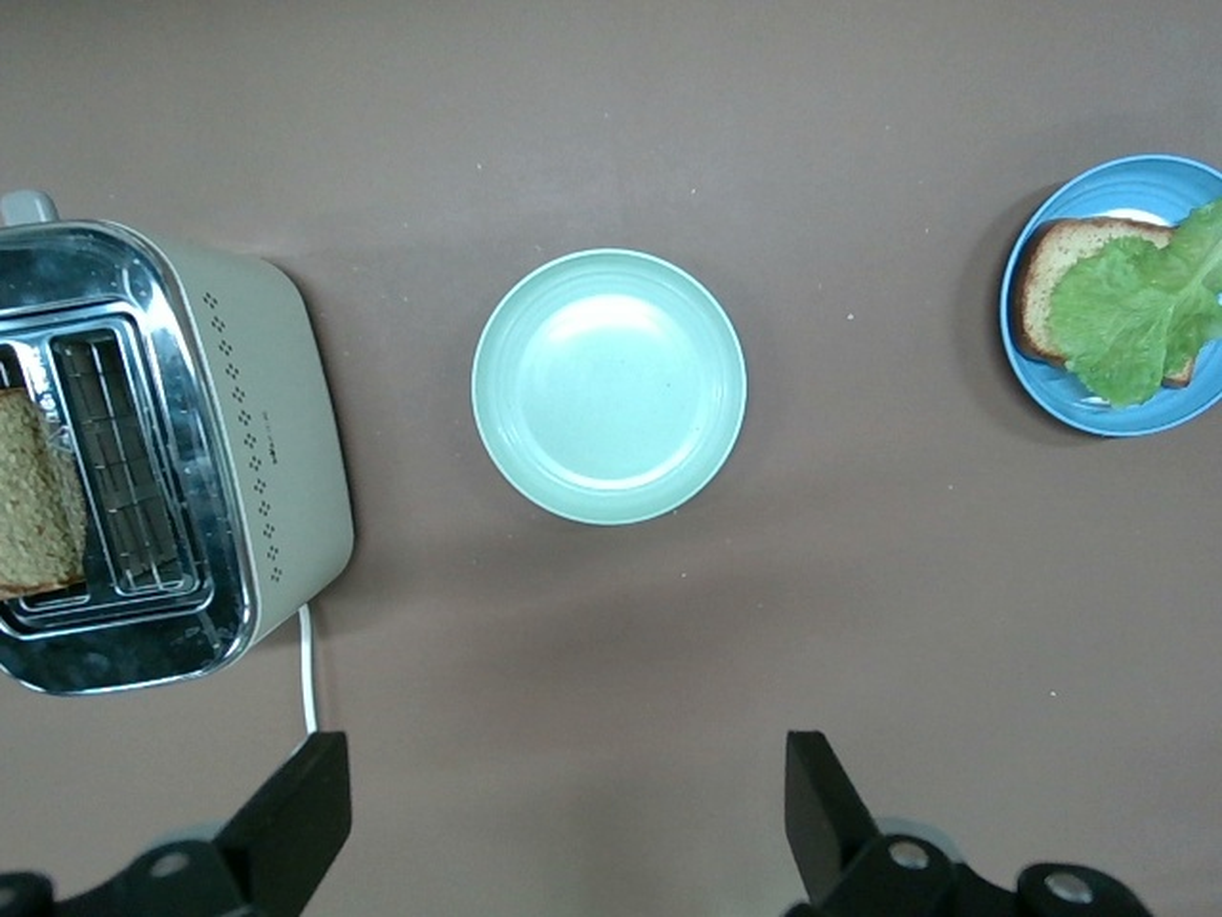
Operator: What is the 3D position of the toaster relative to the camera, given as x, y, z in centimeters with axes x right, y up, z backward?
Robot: -23.2, 5.7, -37.5
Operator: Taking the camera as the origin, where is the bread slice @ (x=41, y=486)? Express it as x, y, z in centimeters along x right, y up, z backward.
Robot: -30.4, -1.0, -38.7
